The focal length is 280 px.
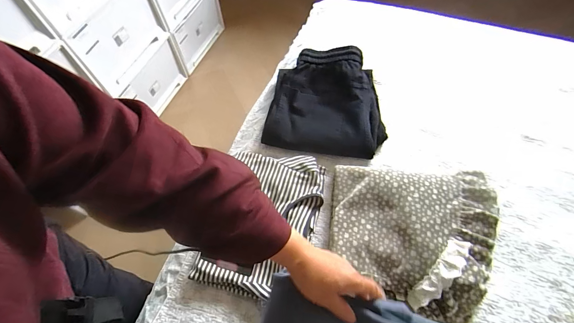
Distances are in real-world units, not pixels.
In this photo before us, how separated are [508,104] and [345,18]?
54.4 cm

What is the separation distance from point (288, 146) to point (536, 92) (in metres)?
0.675

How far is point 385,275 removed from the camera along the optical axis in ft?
1.689

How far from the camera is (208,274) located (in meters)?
0.528

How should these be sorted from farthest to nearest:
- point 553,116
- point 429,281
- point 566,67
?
point 566,67
point 553,116
point 429,281

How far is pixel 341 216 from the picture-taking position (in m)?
0.552

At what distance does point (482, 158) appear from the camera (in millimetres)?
674

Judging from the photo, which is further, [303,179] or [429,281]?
[303,179]

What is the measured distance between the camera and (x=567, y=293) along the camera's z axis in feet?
1.756

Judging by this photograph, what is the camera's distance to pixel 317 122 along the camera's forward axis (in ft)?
2.225

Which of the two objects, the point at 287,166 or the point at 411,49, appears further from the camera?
the point at 411,49

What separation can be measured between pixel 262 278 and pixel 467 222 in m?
0.395

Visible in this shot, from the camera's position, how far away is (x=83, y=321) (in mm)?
334

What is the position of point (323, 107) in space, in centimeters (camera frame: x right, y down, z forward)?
(8.9, -13.1, 69.9)

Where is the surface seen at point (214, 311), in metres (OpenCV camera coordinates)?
(-0.135, 0.279, 0.518)

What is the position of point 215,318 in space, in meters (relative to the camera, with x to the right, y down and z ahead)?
(-0.133, 0.289, 0.513)

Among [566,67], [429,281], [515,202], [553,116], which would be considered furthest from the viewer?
[566,67]

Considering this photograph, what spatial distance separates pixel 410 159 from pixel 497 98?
1.071ft

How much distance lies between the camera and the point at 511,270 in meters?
0.556

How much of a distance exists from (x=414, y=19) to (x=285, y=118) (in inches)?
23.38

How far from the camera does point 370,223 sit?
0.544m

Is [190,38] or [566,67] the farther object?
[190,38]

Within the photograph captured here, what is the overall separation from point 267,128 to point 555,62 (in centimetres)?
84.0
